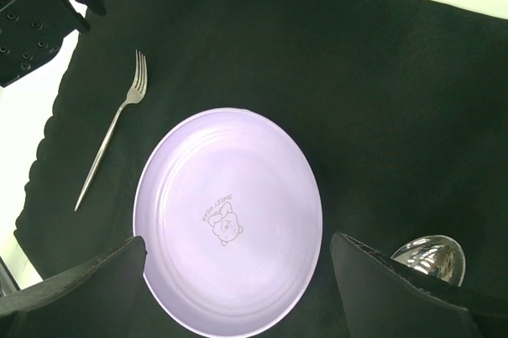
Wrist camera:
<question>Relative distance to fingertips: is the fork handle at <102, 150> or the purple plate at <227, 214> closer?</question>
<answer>the purple plate</answer>
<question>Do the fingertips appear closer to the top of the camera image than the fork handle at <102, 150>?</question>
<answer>no</answer>
